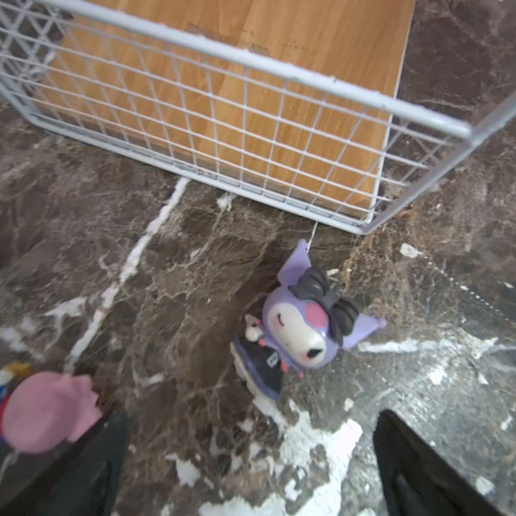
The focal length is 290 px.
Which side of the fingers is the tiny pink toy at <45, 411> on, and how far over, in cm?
left: 8 cm

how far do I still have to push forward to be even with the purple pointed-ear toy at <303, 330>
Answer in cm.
about 3 cm

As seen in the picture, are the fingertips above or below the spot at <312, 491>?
above

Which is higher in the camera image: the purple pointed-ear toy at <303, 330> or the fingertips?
the purple pointed-ear toy at <303, 330>

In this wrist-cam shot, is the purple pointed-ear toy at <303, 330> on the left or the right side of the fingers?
right

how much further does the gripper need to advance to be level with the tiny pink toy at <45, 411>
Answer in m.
about 0.02 m

